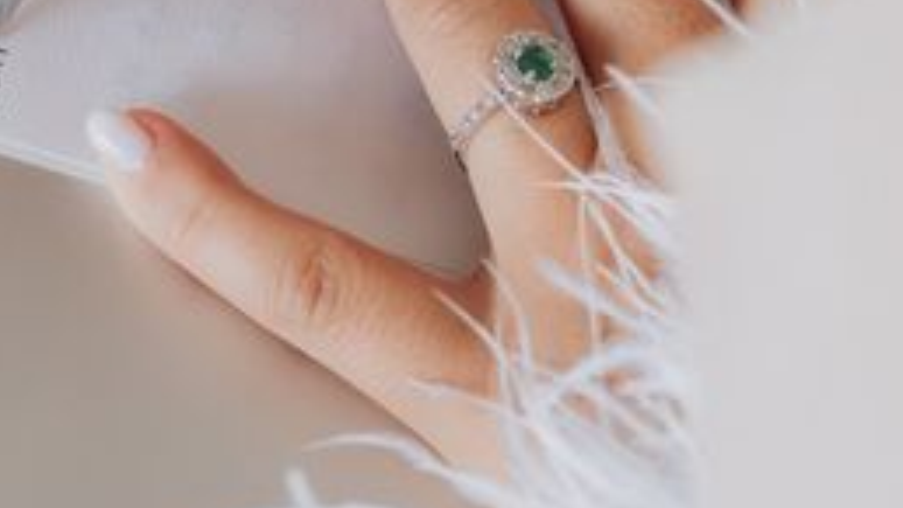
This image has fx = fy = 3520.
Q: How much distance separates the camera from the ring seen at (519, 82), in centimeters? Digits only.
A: 54.2
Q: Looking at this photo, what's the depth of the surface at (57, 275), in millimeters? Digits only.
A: 528
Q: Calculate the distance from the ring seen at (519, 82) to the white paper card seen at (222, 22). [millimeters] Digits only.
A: 48
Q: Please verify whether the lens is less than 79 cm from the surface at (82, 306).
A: yes
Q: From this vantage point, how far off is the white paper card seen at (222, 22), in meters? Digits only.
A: 0.548
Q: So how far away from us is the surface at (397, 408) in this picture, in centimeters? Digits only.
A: 53.2
